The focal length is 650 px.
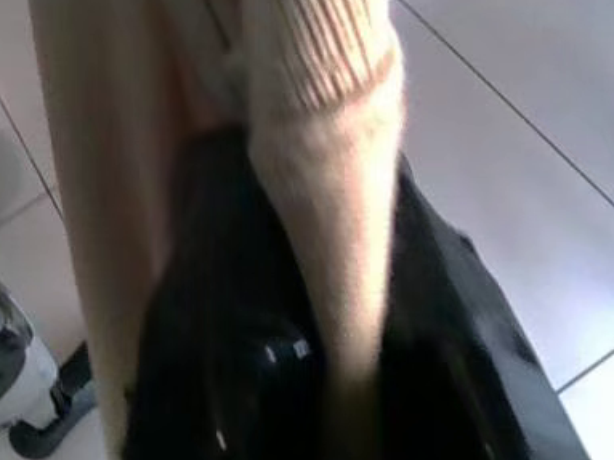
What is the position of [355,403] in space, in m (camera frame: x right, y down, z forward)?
(0.004, 0.016, 0.063)

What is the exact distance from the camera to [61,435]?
0.690 metres

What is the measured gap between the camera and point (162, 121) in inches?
3.47

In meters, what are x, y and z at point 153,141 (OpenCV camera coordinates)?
(-0.022, -0.013, 0.090)

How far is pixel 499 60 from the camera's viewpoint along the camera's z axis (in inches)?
32.32

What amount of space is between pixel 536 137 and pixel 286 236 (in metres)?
0.774

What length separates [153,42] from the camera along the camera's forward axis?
83 millimetres

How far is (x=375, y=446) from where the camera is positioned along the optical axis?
64 mm

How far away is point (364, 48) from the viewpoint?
5.8 cm

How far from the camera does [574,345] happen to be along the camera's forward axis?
69.7 centimetres

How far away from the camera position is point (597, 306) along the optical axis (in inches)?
27.82

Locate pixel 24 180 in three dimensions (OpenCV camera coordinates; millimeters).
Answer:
(-382, -66, 842)

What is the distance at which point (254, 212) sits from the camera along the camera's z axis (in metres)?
0.064
